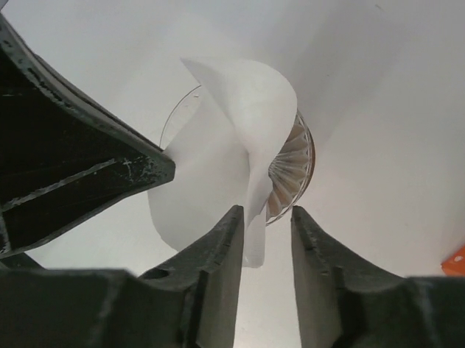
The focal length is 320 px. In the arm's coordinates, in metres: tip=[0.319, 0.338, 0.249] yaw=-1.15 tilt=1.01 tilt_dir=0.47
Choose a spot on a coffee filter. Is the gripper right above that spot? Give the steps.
Coffee filter: pixel (250, 118)
Spot straight below the gripper: (273, 212)
Error right in the image ≈ -0.011 m
Error up in the image ≈ 0.052 m
Image right, in the arm's axes = (cos(yaw), sin(yaw)) = (cos(-1.15), sin(-1.15)) = (0.408, -0.913)
Image up, in the arm's axes = (-sin(yaw), cos(yaw)) = (0.913, 0.408)
Move = error right * image right + error up * image up = -0.011 * (0.408, -0.913) + 0.052 * (0.913, 0.408) = (0.043, 0.031) m
Target = tip + move = (0.319, 0.338) + (0.043, 0.031) = (0.362, 0.369) m
Distance to move = sqrt(0.043^2 + 0.031^2) = 0.053 m
Lined up (within 0.02 m)? 0.053 >= 0.02, so no
